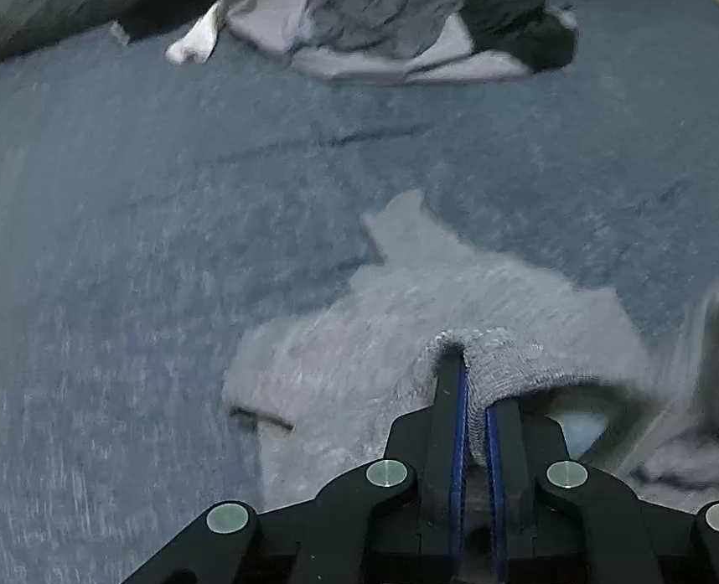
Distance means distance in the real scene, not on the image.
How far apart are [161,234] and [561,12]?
758mm

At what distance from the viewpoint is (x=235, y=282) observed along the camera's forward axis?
430 millimetres

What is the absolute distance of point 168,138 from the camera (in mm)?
541

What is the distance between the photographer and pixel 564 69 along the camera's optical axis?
664 mm

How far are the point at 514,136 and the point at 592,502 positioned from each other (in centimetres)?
56.4

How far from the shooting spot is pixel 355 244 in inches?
18.10

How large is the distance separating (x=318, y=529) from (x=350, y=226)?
41.5 centimetres

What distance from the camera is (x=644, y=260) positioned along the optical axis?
1.491 feet

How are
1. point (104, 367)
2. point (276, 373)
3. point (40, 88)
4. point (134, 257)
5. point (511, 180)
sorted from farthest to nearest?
point (40, 88) > point (511, 180) > point (134, 257) > point (104, 367) > point (276, 373)

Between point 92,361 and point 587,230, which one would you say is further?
point 587,230

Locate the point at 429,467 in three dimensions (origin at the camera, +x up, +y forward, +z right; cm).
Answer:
(-2.9, 8.2, 1.1)

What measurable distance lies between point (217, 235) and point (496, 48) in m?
0.463

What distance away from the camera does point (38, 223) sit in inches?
18.17

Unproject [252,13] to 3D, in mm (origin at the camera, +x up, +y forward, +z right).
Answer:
(389, 658, -172)

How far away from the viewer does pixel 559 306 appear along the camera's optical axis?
323 mm

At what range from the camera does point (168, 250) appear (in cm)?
44.7

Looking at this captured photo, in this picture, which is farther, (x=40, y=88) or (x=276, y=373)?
(x=40, y=88)

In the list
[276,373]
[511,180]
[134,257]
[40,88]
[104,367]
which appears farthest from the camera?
[40,88]

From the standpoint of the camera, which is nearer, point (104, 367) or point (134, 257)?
point (104, 367)

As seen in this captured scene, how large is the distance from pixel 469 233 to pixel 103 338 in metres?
0.341

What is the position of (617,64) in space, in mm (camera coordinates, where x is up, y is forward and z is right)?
(362, 688, 400)

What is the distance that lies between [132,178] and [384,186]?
26.9cm

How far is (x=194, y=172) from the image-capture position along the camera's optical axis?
0.508 meters
